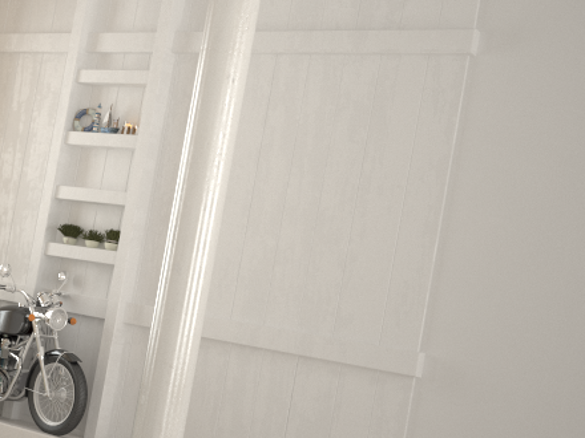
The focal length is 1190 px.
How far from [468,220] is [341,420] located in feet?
5.33

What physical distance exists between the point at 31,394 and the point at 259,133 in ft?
9.02

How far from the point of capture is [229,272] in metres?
9.27

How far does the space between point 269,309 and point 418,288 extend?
1.11 metres

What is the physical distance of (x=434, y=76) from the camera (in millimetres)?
8848

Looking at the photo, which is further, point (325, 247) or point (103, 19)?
point (103, 19)

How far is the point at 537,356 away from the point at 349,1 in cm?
291

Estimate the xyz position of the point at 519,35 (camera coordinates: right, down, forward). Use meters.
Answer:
(1.46, -1.23, 8.67)

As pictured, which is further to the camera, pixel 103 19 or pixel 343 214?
pixel 103 19

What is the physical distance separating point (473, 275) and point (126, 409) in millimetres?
2862

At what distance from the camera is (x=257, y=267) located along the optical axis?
9169 mm

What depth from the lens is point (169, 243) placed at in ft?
18.4

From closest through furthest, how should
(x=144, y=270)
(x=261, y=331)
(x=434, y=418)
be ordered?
(x=434, y=418) < (x=261, y=331) < (x=144, y=270)

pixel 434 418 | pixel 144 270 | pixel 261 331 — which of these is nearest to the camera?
pixel 434 418

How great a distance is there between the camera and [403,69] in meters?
8.95

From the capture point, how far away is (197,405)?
30.1 feet

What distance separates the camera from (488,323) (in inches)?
331

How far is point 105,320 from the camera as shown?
948 cm

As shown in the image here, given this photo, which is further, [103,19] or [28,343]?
[103,19]

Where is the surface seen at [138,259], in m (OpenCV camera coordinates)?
(-1.21, 0.33, 9.64)

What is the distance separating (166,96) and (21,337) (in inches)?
92.7

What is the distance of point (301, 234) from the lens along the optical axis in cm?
907

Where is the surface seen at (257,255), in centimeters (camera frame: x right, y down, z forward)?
(-26, 28, 919)
